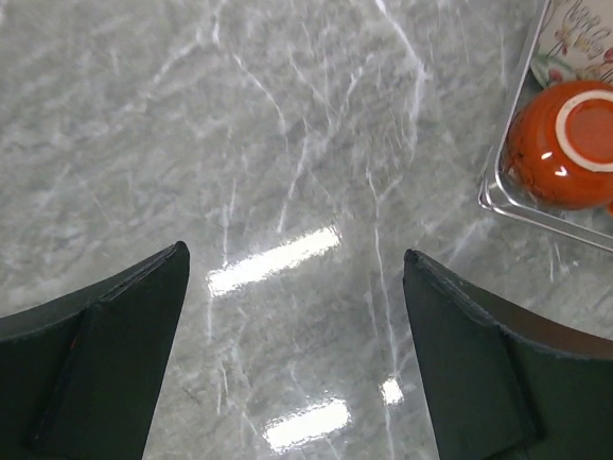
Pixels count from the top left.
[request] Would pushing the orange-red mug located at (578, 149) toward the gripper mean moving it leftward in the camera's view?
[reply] yes
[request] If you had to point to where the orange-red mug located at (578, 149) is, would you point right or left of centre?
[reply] right
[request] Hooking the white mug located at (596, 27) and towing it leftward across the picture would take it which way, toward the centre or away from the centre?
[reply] toward the centre
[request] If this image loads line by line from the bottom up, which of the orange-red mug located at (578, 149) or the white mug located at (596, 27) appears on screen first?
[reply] the orange-red mug
